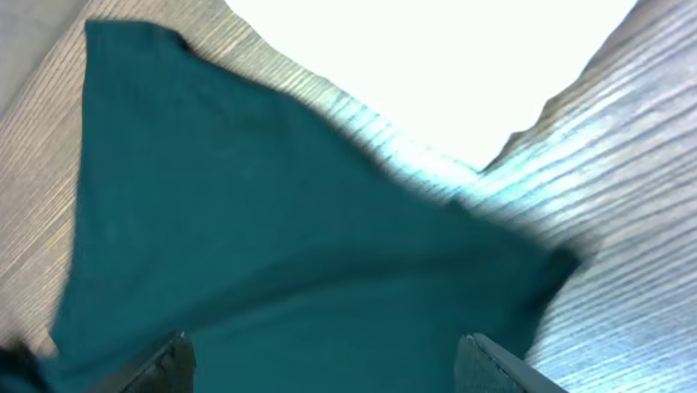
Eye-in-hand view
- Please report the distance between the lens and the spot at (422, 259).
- roughly 28.8cm
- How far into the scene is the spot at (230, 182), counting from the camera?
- roughly 34.4cm
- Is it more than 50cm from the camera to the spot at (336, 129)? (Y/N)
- N
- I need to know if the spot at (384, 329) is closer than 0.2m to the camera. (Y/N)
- N
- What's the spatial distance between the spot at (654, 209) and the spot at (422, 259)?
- roughly 13.8cm
